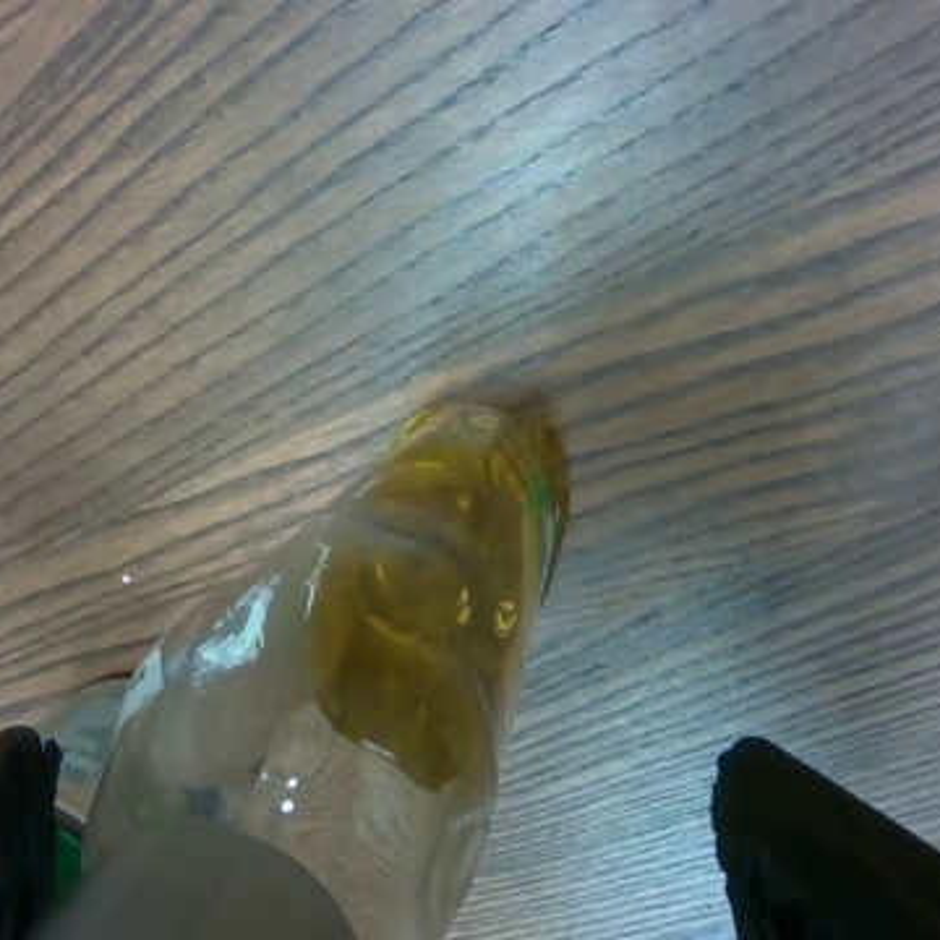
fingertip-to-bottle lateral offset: Left: 9 millimetres
